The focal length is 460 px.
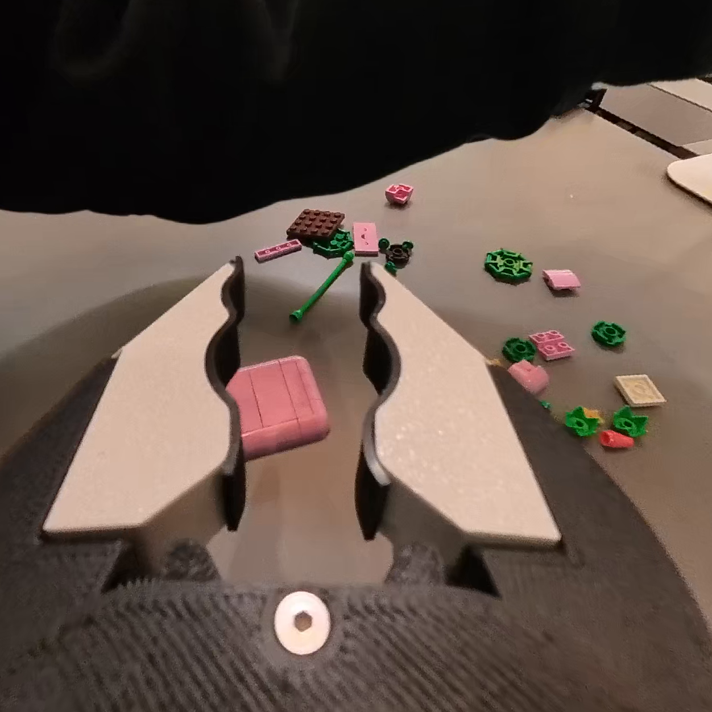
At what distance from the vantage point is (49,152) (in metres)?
0.180

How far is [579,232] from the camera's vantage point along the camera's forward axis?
13.31 inches

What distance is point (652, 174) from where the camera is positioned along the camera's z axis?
1.295 ft

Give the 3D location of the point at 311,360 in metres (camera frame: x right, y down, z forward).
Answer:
(-0.027, -0.001, 0.248)

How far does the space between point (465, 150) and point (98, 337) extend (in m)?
0.343

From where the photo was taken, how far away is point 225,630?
0.052 m

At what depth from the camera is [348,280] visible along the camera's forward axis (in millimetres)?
289

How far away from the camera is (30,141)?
0.570ft

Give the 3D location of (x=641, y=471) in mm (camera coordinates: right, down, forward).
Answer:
(122, 47, 226)

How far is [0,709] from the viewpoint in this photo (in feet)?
0.144

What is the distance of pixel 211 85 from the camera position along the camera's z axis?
0.580ft

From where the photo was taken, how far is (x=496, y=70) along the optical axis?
0.626 feet

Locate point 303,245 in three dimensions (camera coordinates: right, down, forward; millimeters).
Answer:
(-39, -80, 308)
